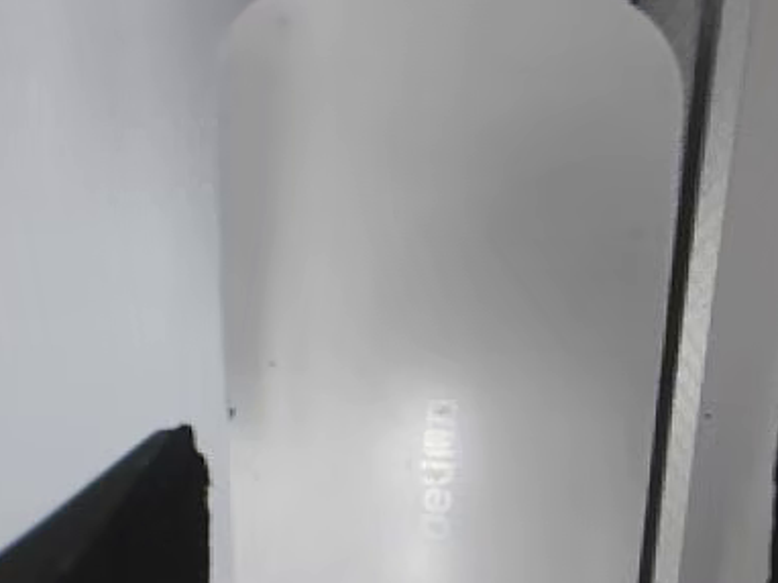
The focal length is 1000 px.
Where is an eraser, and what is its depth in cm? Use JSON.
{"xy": [451, 378], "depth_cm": 14.5}
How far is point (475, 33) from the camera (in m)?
0.132
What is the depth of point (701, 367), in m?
0.191
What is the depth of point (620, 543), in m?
0.156
